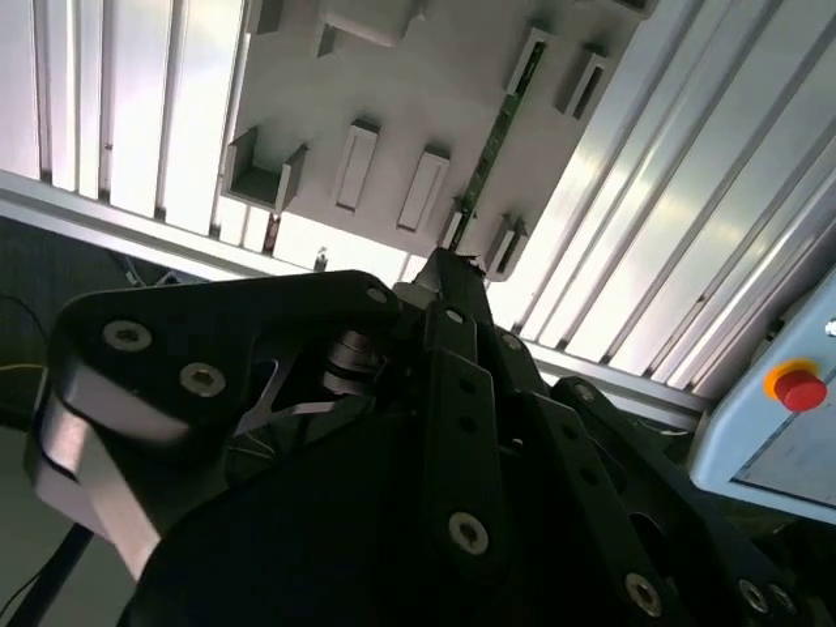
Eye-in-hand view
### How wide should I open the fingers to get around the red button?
1 in

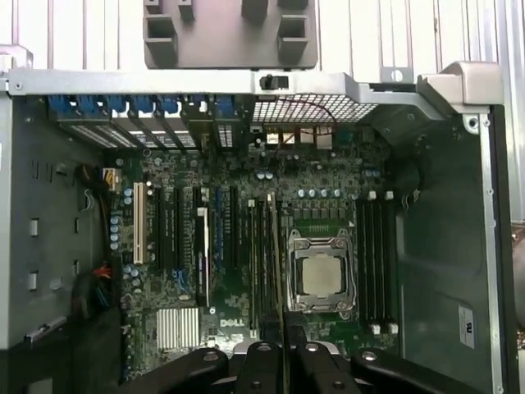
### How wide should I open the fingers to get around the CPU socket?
3 in

